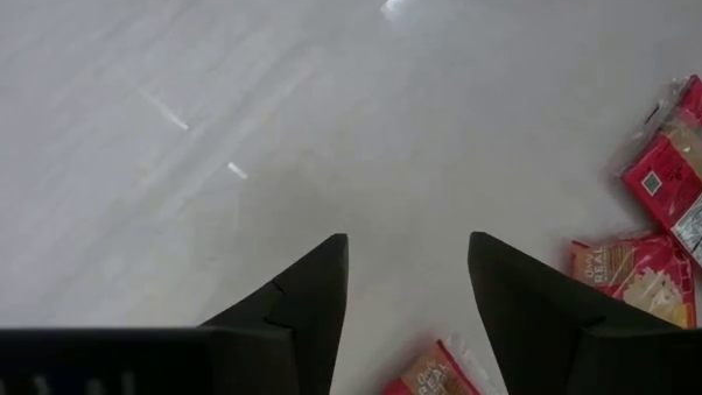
What's the distance from my viewpoint to the popcorn bag seen at (636, 268) (m)? A rough figure will do. Format: JSON
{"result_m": 0.25}

How far left or right of the fingertips is the popcorn bag seen at (636, 268) (m)? A rough figure will do. Format: JSON Count left as positive.
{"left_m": -0.16}

Please tell me how far I should go up or down in the gripper's own frame to center on the popcorn bag seen at (636, 268). Use m. A rough figure will do. Format: JSON Count up as positive.
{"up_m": -0.08}

